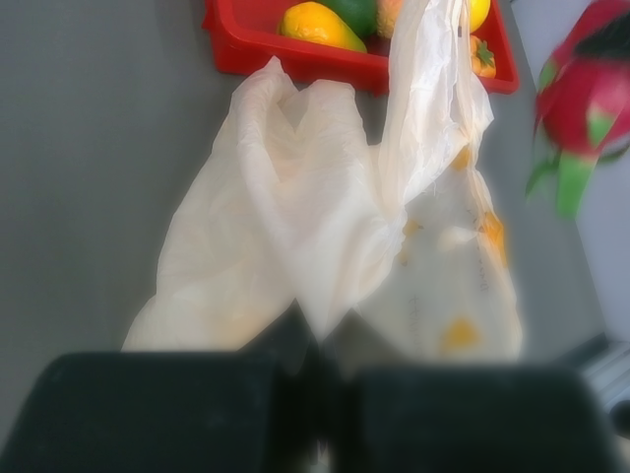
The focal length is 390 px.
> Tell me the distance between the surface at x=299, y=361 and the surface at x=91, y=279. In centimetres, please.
28.6
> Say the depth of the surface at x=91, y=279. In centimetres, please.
30.0
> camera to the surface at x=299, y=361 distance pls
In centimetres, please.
7.5
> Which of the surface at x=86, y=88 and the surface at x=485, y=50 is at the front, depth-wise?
surface at x=86, y=88
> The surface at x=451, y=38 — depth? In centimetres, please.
16.9
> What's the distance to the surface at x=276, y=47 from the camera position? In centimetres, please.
34.1
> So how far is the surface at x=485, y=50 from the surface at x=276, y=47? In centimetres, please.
35.3
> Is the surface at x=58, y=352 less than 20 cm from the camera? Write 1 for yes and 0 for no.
0
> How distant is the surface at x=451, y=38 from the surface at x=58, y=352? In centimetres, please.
32.5
